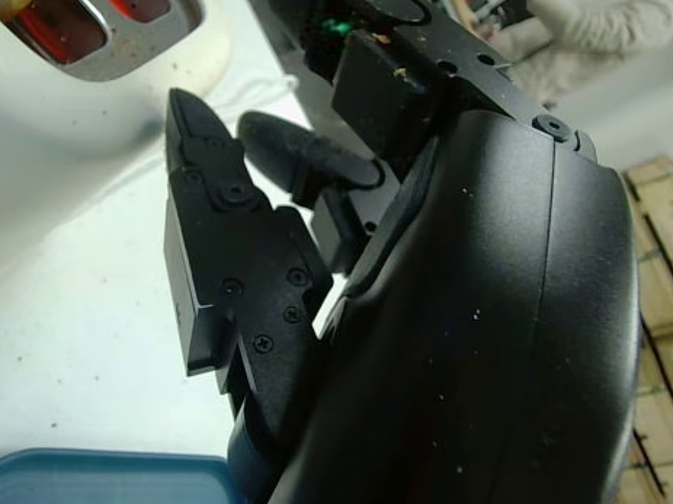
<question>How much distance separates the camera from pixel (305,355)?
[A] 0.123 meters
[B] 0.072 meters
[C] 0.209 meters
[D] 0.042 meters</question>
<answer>[B] 0.072 meters</answer>
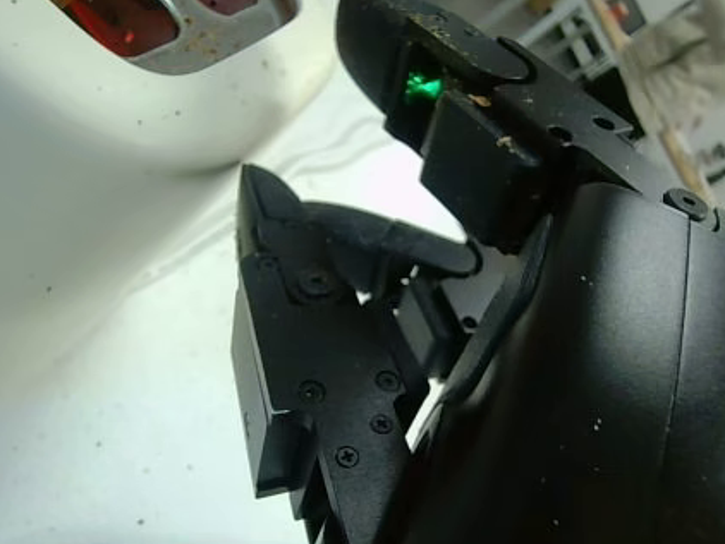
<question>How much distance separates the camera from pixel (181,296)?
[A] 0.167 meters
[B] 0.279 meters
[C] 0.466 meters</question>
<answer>[B] 0.279 meters</answer>
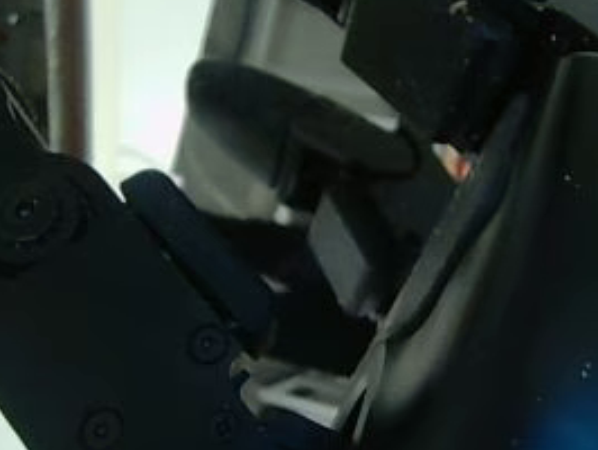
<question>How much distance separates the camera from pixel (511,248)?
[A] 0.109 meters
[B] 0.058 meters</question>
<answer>[B] 0.058 meters</answer>
